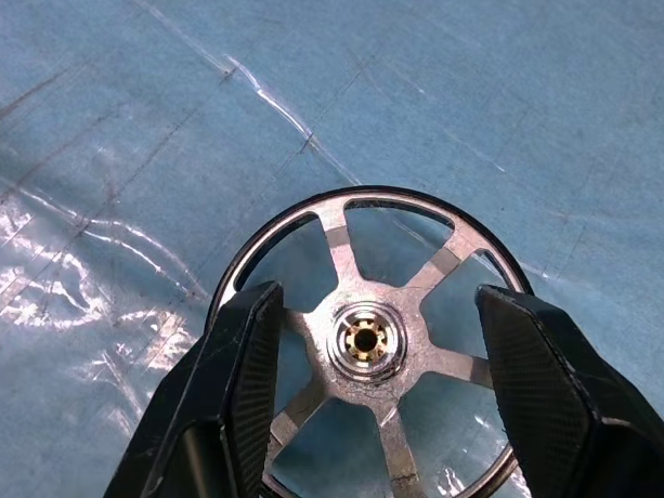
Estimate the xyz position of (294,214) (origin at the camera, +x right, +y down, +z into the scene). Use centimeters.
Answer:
(-1.0, -0.9, 11.6)

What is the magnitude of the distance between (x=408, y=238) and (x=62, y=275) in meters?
0.104

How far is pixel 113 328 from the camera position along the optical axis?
119mm

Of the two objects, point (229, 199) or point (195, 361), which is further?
point (229, 199)

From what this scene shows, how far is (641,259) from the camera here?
0.486 ft

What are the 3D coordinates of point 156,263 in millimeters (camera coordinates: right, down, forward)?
(-52, 4, 126)

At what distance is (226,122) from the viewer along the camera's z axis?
143mm

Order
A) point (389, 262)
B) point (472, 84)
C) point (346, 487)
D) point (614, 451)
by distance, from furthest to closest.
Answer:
point (472, 84), point (389, 262), point (346, 487), point (614, 451)

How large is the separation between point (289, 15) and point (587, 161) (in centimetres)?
12.5

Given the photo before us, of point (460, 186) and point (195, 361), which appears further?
point (460, 186)

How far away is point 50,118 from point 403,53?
4.95 inches

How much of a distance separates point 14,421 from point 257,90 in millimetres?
121

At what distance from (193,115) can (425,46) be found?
0.093 metres

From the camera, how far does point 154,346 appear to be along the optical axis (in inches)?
4.68

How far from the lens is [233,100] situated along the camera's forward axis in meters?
0.146

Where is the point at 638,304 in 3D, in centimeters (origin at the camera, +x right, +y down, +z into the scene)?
(10.4, 1.9, 14.3)

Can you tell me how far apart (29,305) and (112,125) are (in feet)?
0.199

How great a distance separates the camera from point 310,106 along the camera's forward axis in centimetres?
15.0

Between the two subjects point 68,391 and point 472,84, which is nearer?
point 68,391

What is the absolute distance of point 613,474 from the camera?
60 millimetres

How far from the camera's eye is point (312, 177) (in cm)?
14.0

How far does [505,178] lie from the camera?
15.1cm

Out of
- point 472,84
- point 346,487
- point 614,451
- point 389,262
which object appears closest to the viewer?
point 614,451
